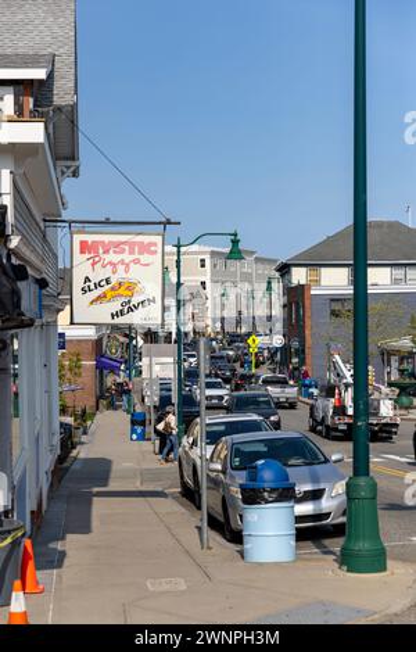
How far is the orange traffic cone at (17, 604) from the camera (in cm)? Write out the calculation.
Endpoints: (18, 579), (17, 624)
Actual span ~ 33.5 cm
Span in pixels = sqrt((18 - 17)**2 + (624 - 579)**2) = 45 px
Focal length ~ 1150 px
Depth = focal length * actual span / span in pixels = 1150 * 33.5 / 45 = 856.1 cm
